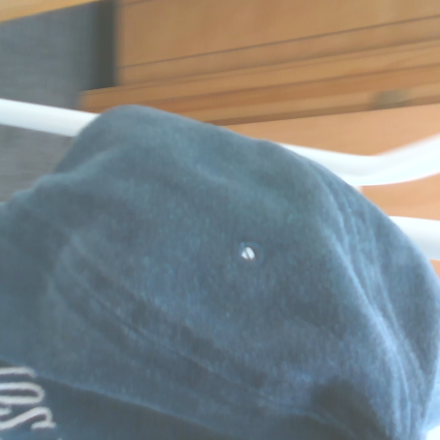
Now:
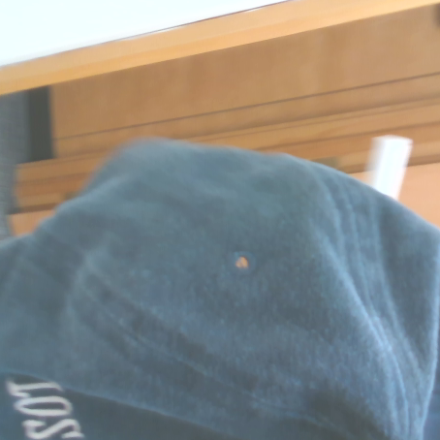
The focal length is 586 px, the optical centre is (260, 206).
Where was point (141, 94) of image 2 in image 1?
[207, 22]
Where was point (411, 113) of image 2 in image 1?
out of view
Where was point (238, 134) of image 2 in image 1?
[305, 64]
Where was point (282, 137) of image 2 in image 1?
[350, 67]
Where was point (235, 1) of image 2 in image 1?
out of view
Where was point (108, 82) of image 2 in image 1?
[173, 10]
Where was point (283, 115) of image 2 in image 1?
[352, 45]
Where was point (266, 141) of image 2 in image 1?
[333, 72]
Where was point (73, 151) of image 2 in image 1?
[137, 79]
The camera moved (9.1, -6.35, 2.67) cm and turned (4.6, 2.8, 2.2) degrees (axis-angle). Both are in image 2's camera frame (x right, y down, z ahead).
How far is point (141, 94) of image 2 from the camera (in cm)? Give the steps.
Match in image 1: (207, 22)
Lens distortion: small
With the camera's turn undone = (207, 22) rotated by (-4.6, -2.8, -2.2) degrees = (173, 74)
Parallax in x = 173 - 141 = 32 px
Pixels from centre = 173 - 260 = -87 px
Depth = (focal length * move right - pixels from centre * move ahead) / parallax = (586 * 9.1 - (-87) * 2.67) / 32 = (5332.6 - (-232.29)) / 32 = 5564.89 / 32 = 173.9 cm
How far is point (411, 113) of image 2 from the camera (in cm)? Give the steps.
Match in image 1: out of view, so can't triangulate
Depth: about 146.2 cm
